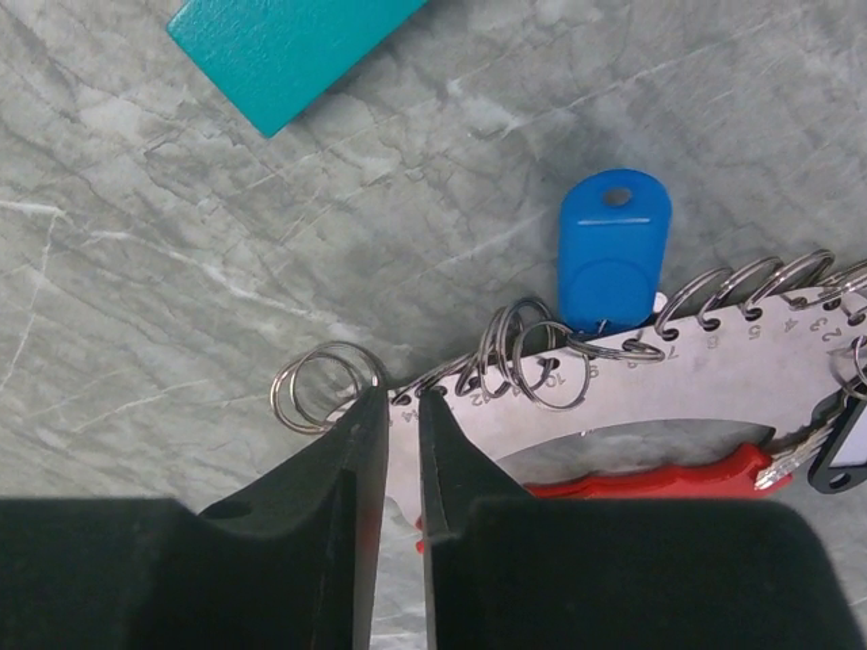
Question: To lose sight of the blue-tagged key at (618,206) as quickly as possible by panning, which way should the camera go, left or right?
A) left
B) right
Answer: A

Question: Would a person facing the camera see the teal block at (271,48) to the right of the blue-tagged key at (618,206)?
A) yes
B) no
Answer: A

